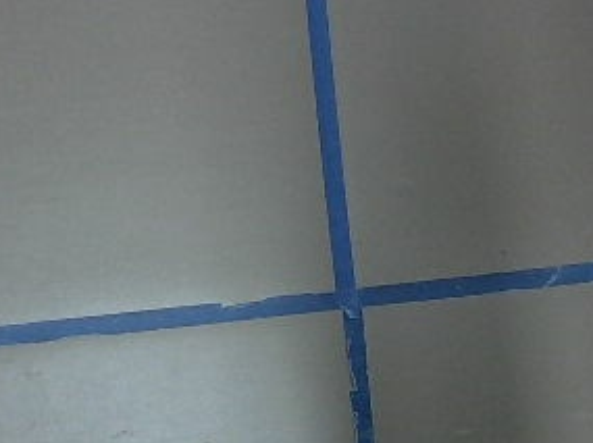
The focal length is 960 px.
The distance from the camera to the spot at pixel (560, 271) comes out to 48cm.
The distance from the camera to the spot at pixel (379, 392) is 48cm.
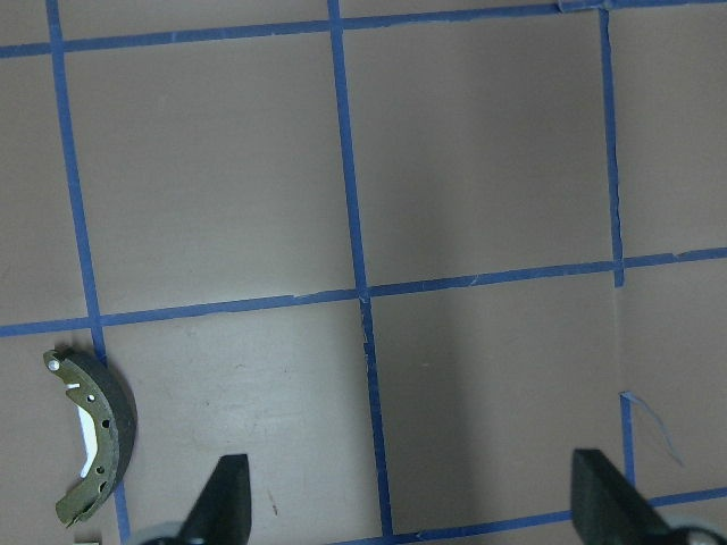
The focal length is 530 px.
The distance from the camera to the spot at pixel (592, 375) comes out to 50cm.
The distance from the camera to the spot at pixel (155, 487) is 48cm.
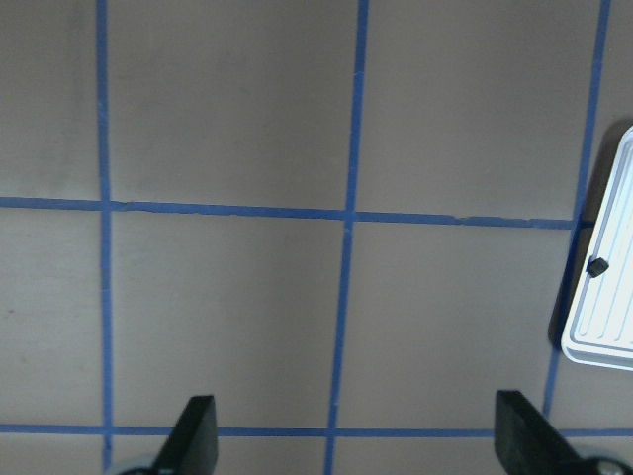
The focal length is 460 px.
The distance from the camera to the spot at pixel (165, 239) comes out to 45cm.
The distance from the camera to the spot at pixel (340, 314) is 48cm.
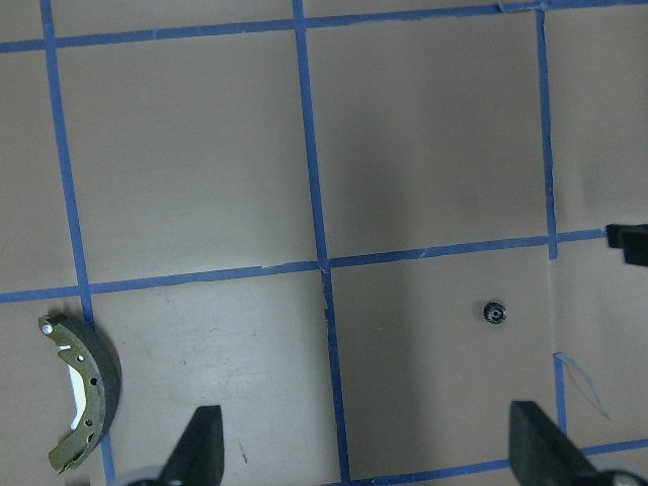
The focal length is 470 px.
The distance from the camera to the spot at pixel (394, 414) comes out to 50cm.
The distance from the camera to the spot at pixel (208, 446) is 13cm.
